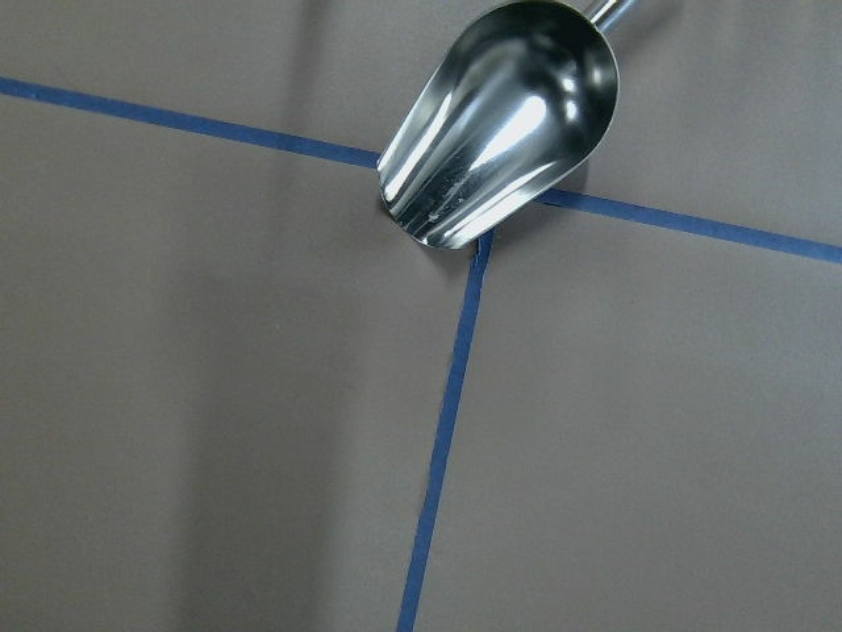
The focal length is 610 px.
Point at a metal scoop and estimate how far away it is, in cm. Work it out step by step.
Position in the image: (516, 105)
Edges: (441, 65), (584, 159)
Size in the image = √((584 − 441)² + (159 − 65)²) = 171 px
Physical size ≈ 9.5 cm
Depth = focal length × physical size ÷ size in the image = 610 × 9.5 ÷ 171 = 33.9 cm
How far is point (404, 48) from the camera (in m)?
0.37
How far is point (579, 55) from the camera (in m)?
0.34
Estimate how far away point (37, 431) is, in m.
0.37
